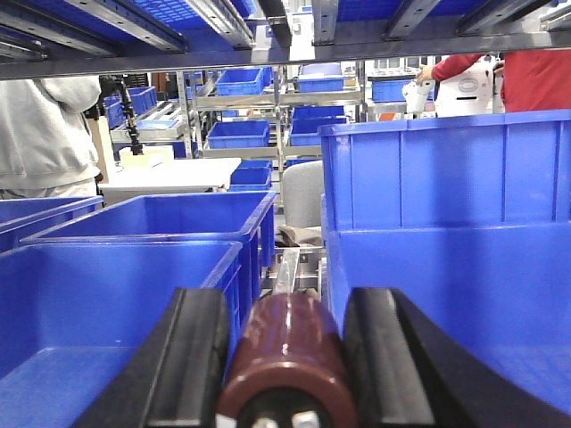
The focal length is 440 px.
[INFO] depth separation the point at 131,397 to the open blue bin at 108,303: 0.55 m
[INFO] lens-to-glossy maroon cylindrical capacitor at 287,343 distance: 0.10 m
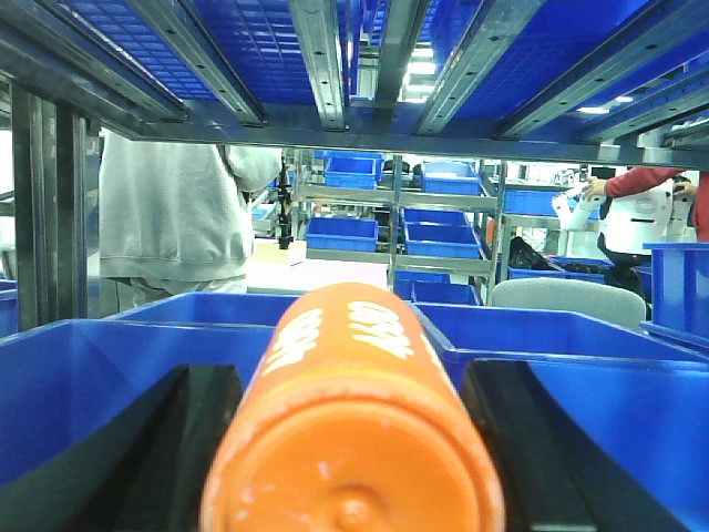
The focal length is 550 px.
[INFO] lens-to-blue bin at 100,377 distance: 0.61 m
